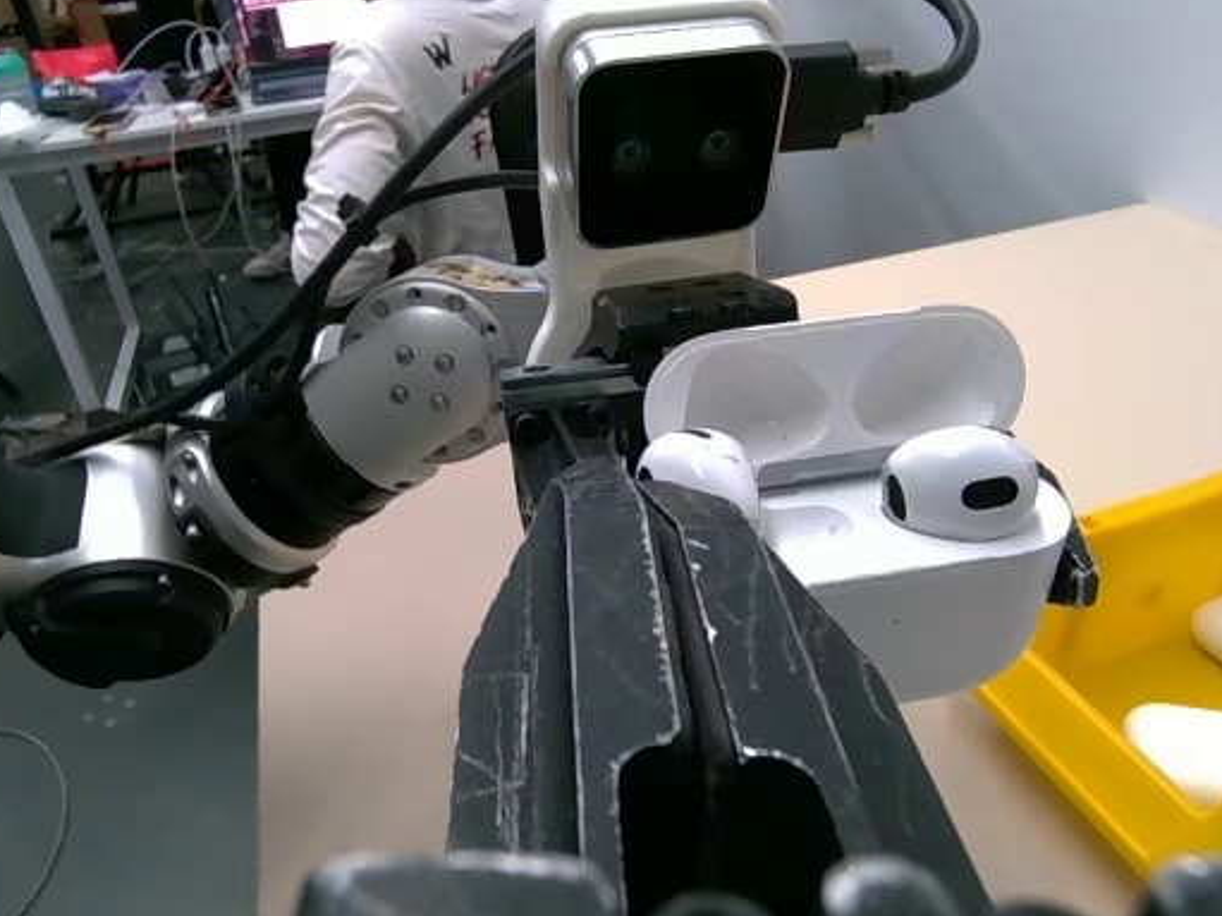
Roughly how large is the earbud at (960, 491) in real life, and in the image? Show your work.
Actual span ≈ 1.4 cm
Endpoints: (960, 426), (960, 539)
Apparent span = 539 - 426 = 113 px
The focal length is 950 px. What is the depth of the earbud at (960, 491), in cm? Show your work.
Depth = focal length * actual span / apparent span = 950 * 1.4 / 113 = 11.8 cm
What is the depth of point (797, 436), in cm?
12.4
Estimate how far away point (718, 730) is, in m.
0.06
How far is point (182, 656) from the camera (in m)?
0.30
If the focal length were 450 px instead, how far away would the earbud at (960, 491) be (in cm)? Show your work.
Depth = focal length * actual span / apparent span = 450 * 1.4 / 113 = 5.6 cm
